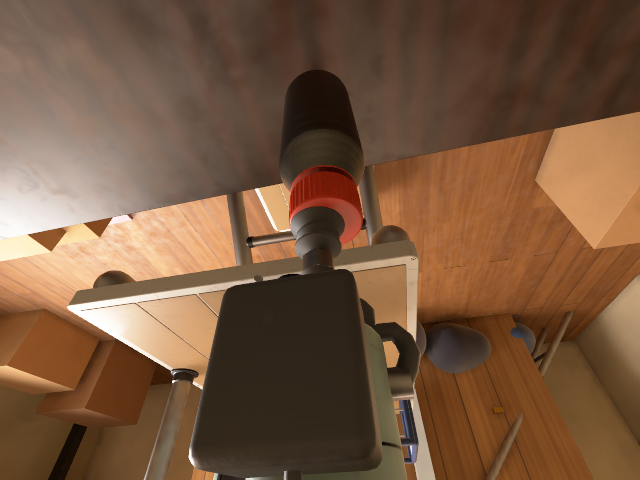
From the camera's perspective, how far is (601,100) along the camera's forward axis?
28.1cm

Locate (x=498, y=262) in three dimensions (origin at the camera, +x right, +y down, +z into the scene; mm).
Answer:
(1173, 148, 1952)

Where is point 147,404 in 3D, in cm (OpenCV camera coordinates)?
(-199.3, 190.0, 343.1)

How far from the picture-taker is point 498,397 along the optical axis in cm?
209.5

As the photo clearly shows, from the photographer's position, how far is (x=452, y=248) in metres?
1.83

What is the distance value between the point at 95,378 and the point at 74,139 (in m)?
2.92

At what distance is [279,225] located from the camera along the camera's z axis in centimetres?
144.9

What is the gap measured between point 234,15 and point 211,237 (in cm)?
159.1

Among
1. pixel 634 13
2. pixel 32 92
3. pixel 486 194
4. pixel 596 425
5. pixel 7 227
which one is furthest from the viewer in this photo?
pixel 596 425

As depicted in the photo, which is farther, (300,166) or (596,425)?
(596,425)

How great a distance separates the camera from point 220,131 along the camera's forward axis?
29.4 cm

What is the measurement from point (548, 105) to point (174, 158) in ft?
1.23

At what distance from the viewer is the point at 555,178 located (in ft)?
4.31

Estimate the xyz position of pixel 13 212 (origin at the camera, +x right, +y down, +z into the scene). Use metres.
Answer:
(-0.375, -0.034, 0.364)

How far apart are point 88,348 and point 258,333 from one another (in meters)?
3.25

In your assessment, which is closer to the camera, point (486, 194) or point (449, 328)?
point (486, 194)

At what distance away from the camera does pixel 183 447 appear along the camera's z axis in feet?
10.00

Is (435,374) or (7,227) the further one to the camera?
(435,374)

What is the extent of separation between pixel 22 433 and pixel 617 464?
4934 mm

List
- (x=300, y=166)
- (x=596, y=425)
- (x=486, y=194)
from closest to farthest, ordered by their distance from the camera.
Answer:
(x=300, y=166), (x=486, y=194), (x=596, y=425)

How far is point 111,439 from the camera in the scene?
325.8 centimetres

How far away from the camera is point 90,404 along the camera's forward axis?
231.9 cm

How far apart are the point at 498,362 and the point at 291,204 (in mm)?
2674
